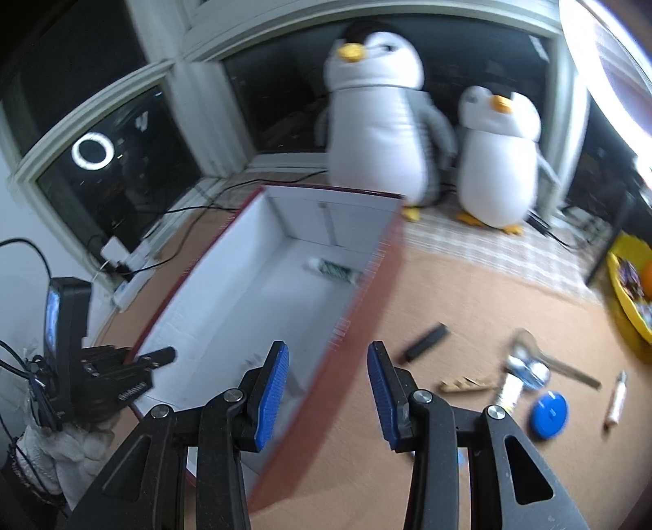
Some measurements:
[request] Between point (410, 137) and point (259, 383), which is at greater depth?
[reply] point (410, 137)
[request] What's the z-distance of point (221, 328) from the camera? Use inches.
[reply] 12.4 inches
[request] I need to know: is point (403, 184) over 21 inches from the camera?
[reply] no
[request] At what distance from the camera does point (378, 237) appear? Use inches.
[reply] 11.9 inches
